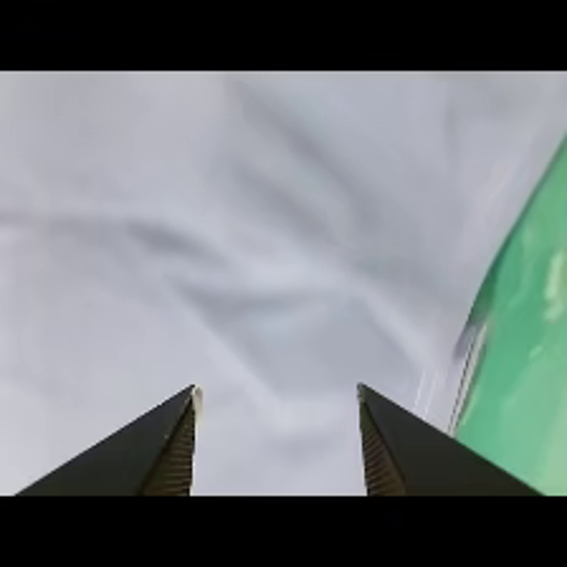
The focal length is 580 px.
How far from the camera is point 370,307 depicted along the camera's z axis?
316mm

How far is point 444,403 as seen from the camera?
1.031 ft

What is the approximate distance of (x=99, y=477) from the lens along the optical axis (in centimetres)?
11.1

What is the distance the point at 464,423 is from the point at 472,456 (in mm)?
211

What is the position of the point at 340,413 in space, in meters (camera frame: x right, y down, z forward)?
(0.055, 0.058, 0.338)

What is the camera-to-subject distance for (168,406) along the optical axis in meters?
0.150

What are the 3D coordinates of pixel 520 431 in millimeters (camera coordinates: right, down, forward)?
(143, 61, 304)

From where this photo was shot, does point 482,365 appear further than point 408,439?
Yes

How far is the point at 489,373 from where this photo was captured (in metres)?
0.302

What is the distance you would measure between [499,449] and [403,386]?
0.193 ft

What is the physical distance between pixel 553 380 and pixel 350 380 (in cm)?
10.2

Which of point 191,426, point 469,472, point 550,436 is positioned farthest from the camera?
point 550,436

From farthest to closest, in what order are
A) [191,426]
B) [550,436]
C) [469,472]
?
[550,436]
[191,426]
[469,472]

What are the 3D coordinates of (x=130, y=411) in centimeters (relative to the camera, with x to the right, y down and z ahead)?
(-7.6, 6.3, 38.1)

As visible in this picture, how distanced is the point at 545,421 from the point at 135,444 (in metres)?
0.248

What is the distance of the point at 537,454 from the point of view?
0.304 meters

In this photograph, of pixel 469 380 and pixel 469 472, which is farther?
pixel 469 380

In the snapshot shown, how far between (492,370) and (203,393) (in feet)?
0.556

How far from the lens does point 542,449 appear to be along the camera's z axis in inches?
11.90

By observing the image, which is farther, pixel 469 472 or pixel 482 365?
pixel 482 365

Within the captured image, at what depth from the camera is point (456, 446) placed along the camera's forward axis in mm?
122

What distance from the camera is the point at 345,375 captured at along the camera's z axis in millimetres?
330
